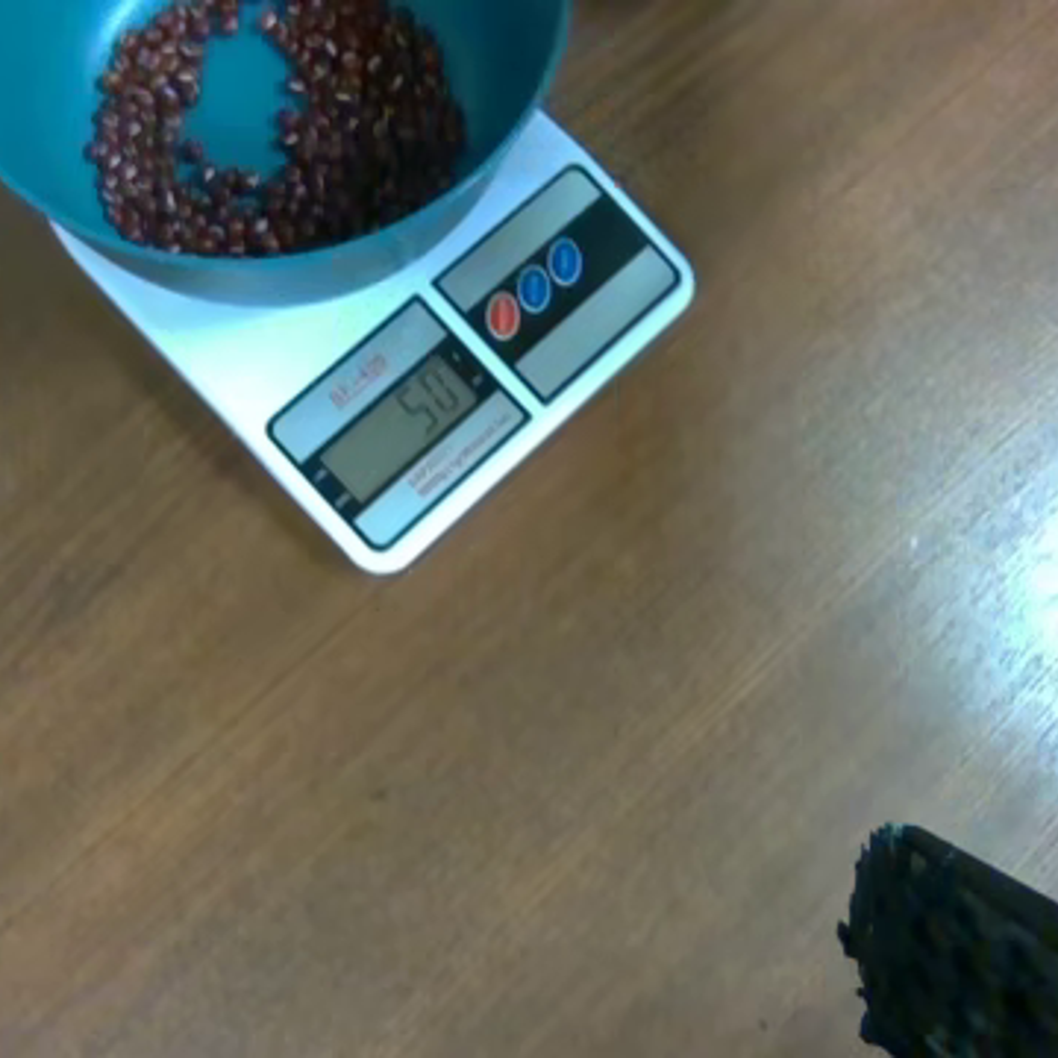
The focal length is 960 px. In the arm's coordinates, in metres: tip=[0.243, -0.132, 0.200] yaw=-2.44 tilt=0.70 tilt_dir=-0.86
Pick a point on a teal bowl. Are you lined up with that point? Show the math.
Teal bowl: at (19, 54)
Where the gripper would land if lowered straight down: (428, 799)
Gap right in the picture ~ -0.120 m
Gap up in the picture ~ 0.209 m
Picture right, in the arm's axes = (cos(yaw), sin(yaw)) = (cos(-2.44), sin(-2.44)) = (-0.764, -0.645)
Picture up, in the arm's axes = (-sin(yaw), cos(yaw)) = (0.645, -0.764)
Move = gap right * picture right + gap up * picture up = -0.120 * (-0.764, -0.645) + 0.209 * (0.645, -0.764) = (0.226, -0.082) m
Target = tip + move = (0.243, -0.132) + (0.226, -0.082) = (0.469, -0.214) m
Distance to move = sqrt(0.226**2 + (-0.082)**2) = 0.240 m
Lined up (within 0.02 m)? 0.240 >= 0.02, so no
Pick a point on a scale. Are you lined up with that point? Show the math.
Scale: at (389, 392)
Where the gripper would land if lowered straight down: (428, 799)
Gap right in the picture ~ -0.014 m
Gap up in the picture ~ 0.128 m
Picture right, in the arm's axes = (cos(yaw), sin(yaw)) = (cos(-2.44), sin(-2.44)) = (-0.764, -0.645)
Picture up, in the arm's axes = (-sin(yaw), cos(yaw)) = (0.645, -0.764)
Move = gap right * picture right + gap up * picture up = -0.014 * (-0.764, -0.645) + 0.128 * (0.645, -0.764) = (0.093, -0.089) m
Target = tip + move = (0.243, -0.132) + (0.093, -0.089) = (0.336, -0.221) m
Distance to move = sqrt(0.093**2 + (-0.089)**2) = 0.129 m
Lined up (within 0.02 m)? 0.129 >= 0.02, so no
